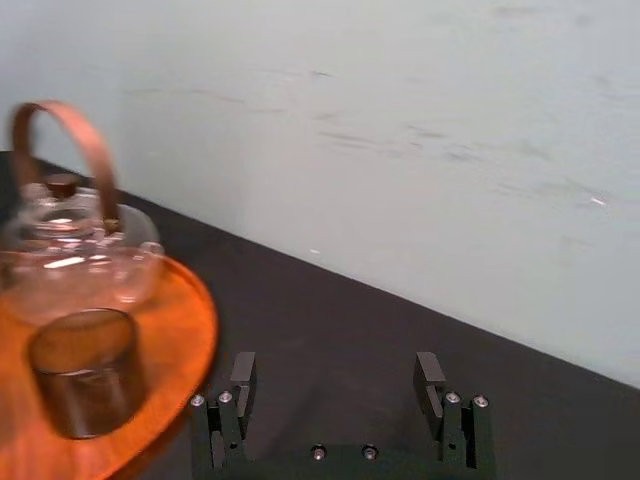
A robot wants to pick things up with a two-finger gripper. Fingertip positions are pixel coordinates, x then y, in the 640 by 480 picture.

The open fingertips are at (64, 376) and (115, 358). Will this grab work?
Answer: No

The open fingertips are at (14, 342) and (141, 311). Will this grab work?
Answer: No

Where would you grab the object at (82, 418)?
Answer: [[13, 391], [155, 346]]

